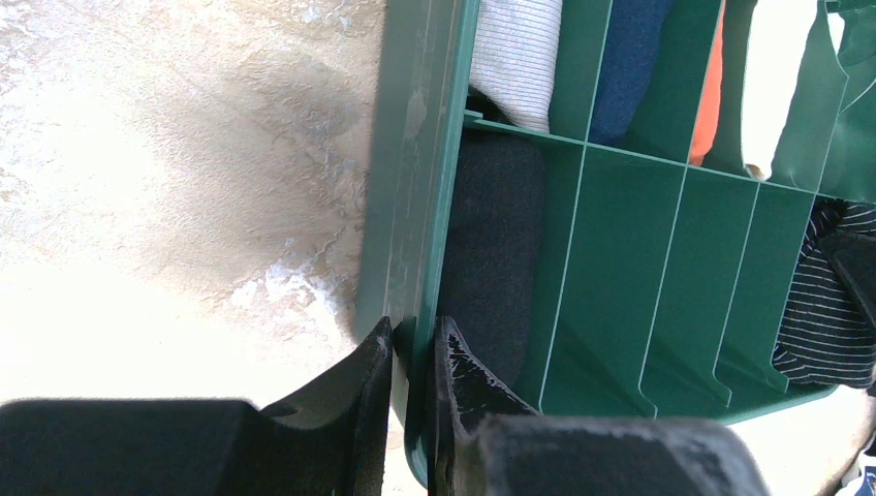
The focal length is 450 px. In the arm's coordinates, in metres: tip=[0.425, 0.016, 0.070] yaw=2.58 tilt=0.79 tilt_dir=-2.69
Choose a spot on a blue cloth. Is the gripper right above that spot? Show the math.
Blue cloth: pixel (636, 20)
Spot straight below the gripper: (374, 293)
Gap right in the picture ~ 0.089 m
Gap up in the picture ~ 0.109 m
Picture right, in the arm's axes = (cos(yaw), sin(yaw)) = (cos(2.58), sin(2.58)) = (-0.846, 0.533)
Picture up, in the arm's axes = (-sin(yaw), cos(yaw)) = (-0.533, -0.846)
Move = gap right * picture right + gap up * picture up = 0.089 * (-0.846, 0.533) + 0.109 * (-0.533, -0.846) = (-0.133, -0.045) m
Goal = tip + move = (0.425, 0.016) + (-0.133, -0.045) = (0.292, -0.029) m
Distance to move = sqrt((-0.133)**2 + (-0.045)**2) = 0.140 m
Lined up (within 0.02 m)? 0.140 >= 0.02, so no
